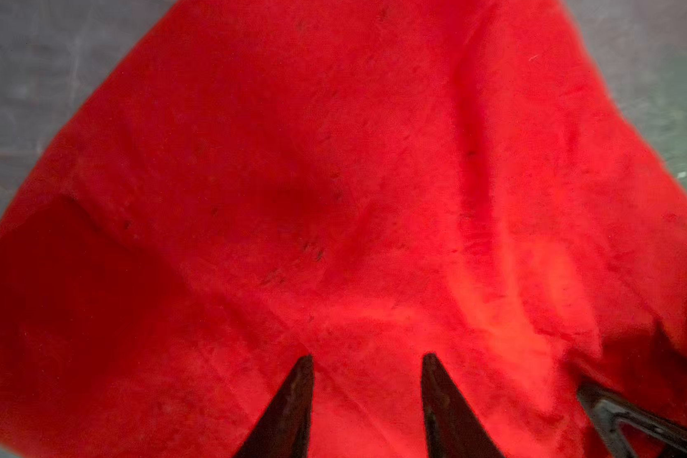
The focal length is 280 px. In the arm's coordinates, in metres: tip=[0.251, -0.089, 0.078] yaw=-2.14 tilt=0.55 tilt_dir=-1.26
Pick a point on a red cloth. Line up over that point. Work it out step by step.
Red cloth: at (354, 174)
Going straight down, the gripper lands at: (320, 305)
Offset right in the image ~ 0.019 m
Offset up in the image ~ 0.067 m
Image right, in the arm's axes = (cos(yaw), sin(yaw)) = (cos(-2.14), sin(-2.14)) = (-0.539, -0.842)
Image up, in the arm's axes = (-sin(yaw), cos(yaw)) = (0.842, -0.539)
Move = offset right * image right + offset up * image up = 0.019 * (-0.539, -0.842) + 0.067 * (0.842, -0.539) = (0.046, -0.052) m
Target = tip + move = (0.251, -0.089) + (0.046, -0.052) = (0.297, -0.141) m
Length of the move = sqrt(0.046**2 + (-0.052)**2) = 0.069 m
Lined up to begin with (within 0.02 m)? 0.069 >= 0.02, so no
